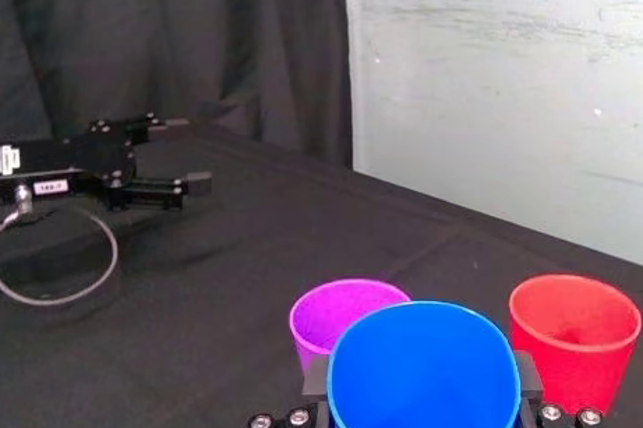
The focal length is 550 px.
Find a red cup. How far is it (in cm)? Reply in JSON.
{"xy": [575, 332], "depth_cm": 31.6}
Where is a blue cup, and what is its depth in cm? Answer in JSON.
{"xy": [423, 400], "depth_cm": 18.9}
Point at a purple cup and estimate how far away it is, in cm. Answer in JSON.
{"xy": [329, 315], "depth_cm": 30.7}
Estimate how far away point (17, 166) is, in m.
0.39
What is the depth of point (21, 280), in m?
0.46
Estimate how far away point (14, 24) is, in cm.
71.9
